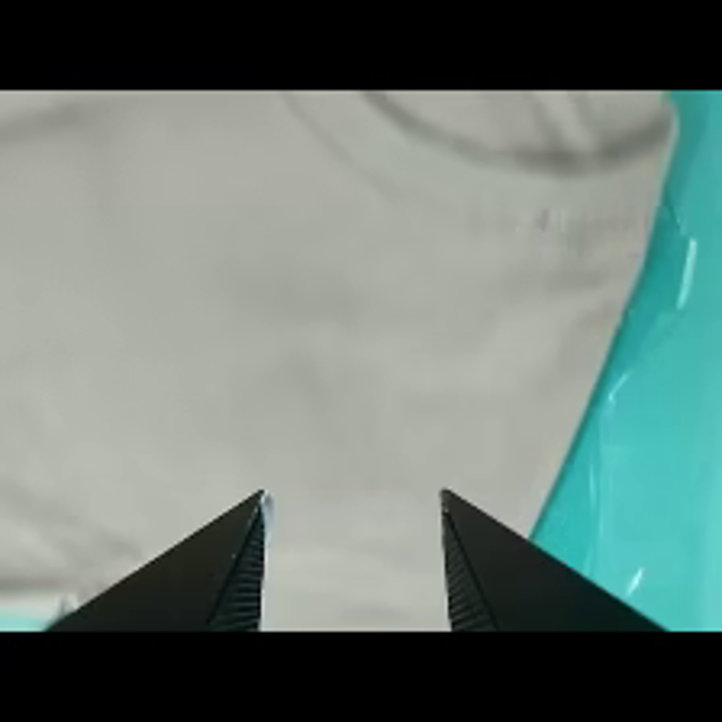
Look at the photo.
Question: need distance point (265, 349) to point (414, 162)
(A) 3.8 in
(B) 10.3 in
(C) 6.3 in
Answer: A

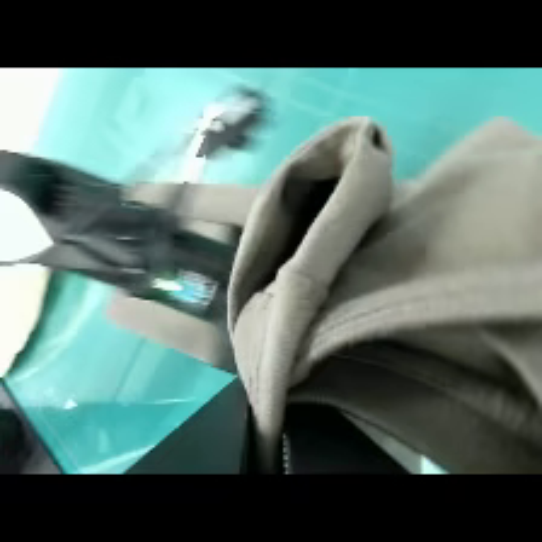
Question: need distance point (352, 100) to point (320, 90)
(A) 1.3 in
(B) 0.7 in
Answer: A

